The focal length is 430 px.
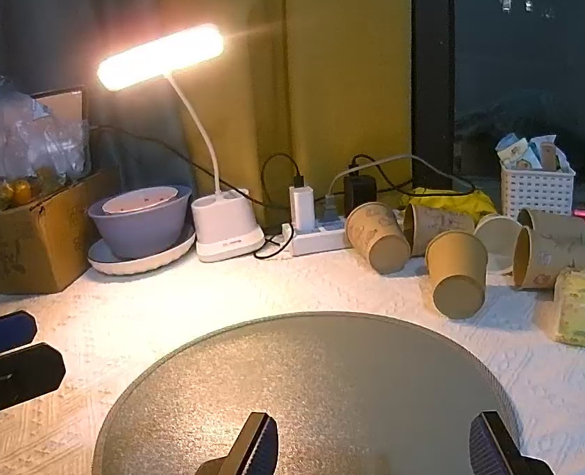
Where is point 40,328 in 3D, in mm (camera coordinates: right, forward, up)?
(-322, 462, -96)

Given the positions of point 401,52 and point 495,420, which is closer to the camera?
point 495,420

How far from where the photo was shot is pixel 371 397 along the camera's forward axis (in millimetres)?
295

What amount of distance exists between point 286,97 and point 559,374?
51.1 centimetres

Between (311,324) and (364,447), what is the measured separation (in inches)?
6.67

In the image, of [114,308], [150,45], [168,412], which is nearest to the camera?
[168,412]

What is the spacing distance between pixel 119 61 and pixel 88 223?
280 millimetres

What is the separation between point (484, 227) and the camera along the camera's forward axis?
1.531ft

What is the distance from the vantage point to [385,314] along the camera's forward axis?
0.42m

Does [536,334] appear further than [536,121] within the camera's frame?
No

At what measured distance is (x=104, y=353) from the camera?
0.40m

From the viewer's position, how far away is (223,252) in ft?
1.98

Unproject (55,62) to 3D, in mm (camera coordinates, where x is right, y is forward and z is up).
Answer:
(-432, 635, 325)

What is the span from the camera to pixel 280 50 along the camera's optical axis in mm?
587

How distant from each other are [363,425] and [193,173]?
503mm

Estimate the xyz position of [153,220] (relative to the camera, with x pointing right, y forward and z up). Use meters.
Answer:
(-0.195, 0.577, 0.029)

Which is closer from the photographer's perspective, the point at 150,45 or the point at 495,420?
the point at 495,420

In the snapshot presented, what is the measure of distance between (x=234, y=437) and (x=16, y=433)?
0.21 m

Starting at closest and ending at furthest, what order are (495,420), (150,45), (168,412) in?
(495,420), (168,412), (150,45)

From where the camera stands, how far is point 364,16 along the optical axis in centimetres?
52.9

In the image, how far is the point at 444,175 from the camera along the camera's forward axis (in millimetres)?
646

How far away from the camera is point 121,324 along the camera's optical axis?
0.46m

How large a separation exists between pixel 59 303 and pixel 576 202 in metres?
0.73
